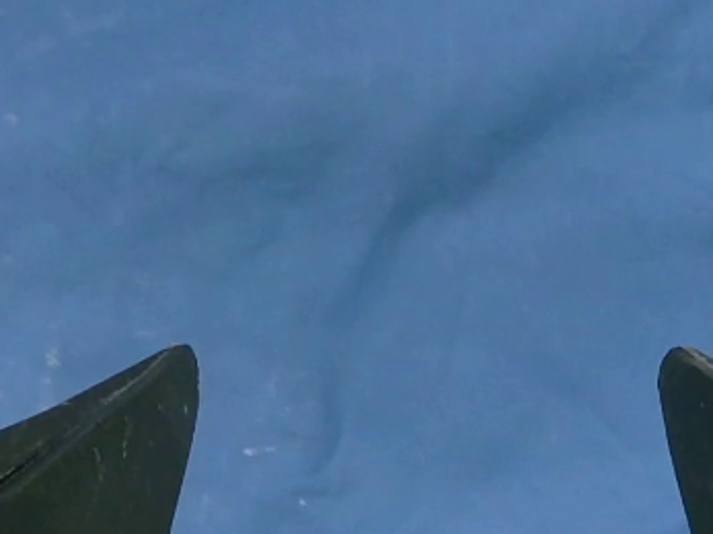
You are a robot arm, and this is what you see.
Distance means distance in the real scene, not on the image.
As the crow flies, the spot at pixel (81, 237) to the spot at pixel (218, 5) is 101 millimeters.
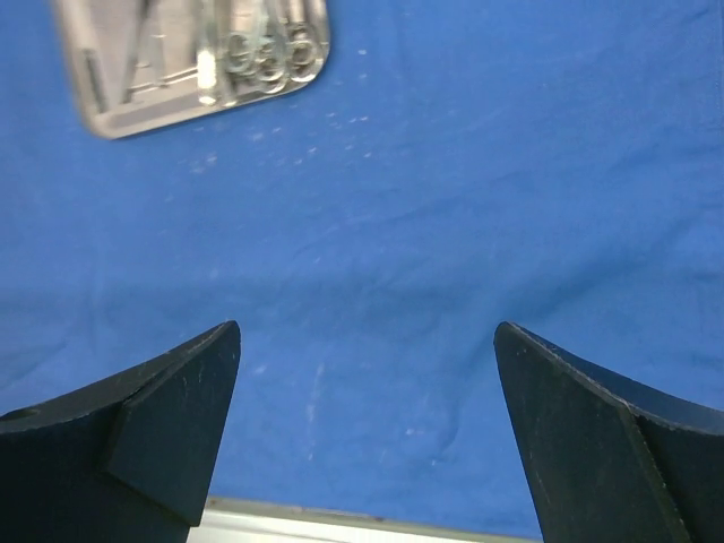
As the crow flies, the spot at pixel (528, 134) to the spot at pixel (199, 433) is 259 millimeters.
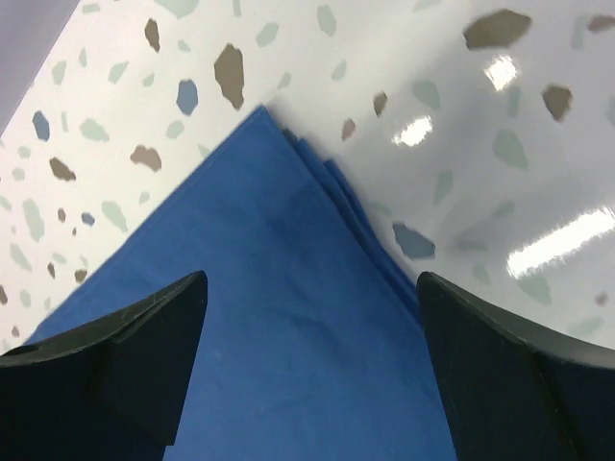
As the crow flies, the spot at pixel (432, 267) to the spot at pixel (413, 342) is 38 millimeters.
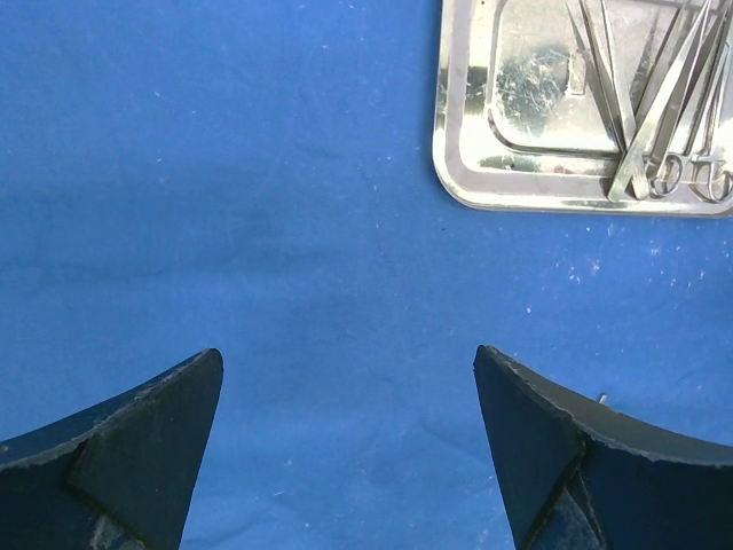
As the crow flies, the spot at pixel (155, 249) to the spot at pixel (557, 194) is 235 millimeters.
